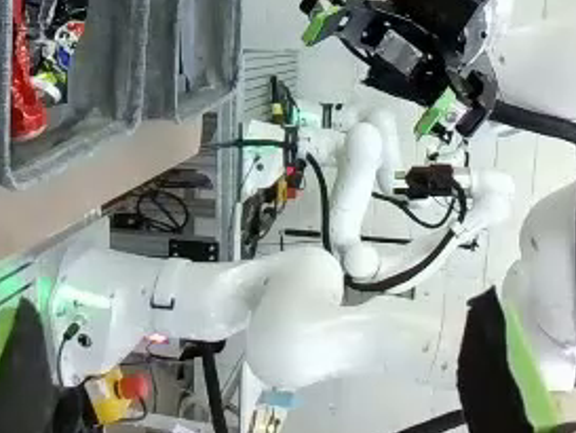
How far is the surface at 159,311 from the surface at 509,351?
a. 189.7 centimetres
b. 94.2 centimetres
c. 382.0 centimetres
b. 94.2 centimetres
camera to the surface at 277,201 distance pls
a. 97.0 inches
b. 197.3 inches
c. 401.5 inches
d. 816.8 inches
a. 97.0 inches
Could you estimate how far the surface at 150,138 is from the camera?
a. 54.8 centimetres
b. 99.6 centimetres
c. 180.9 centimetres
b. 99.6 centimetres
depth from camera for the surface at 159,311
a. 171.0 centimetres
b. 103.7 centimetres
b. 103.7 centimetres
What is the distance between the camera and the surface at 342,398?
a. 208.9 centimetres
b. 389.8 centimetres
b. 389.8 centimetres
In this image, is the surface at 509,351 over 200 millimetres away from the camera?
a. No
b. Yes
a. No
